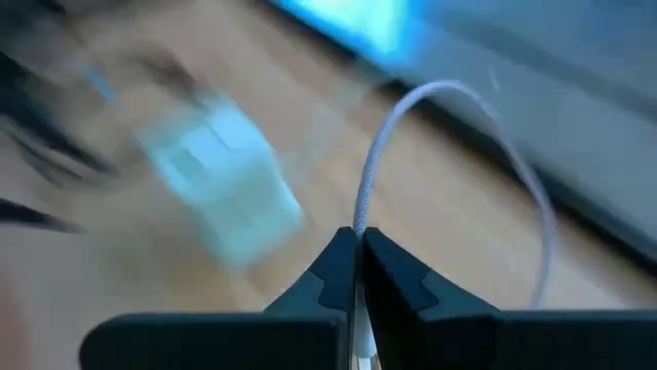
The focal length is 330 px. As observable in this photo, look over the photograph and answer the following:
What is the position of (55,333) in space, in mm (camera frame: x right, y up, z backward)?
(-201, -108, -243)

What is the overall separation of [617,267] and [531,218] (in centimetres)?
6.3

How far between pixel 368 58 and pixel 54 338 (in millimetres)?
400

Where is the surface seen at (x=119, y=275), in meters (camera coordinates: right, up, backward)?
(-0.169, -0.072, -0.266)

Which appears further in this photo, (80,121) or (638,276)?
(80,121)

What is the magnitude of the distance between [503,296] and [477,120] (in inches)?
6.26

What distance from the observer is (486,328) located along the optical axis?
3.9cm

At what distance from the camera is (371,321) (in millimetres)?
92

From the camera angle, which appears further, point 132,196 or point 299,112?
point 299,112

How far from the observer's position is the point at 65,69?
0.447m

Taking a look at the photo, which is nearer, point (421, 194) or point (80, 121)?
point (421, 194)

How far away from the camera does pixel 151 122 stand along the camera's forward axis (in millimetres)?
369

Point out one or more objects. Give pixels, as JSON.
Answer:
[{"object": "white cable", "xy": [443, 85]}]

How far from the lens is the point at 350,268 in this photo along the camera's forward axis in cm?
7.5

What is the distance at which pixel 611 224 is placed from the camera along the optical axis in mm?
247

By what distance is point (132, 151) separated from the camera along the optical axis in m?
0.346

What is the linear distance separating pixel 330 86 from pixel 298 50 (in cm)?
8.7

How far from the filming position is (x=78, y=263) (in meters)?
0.275
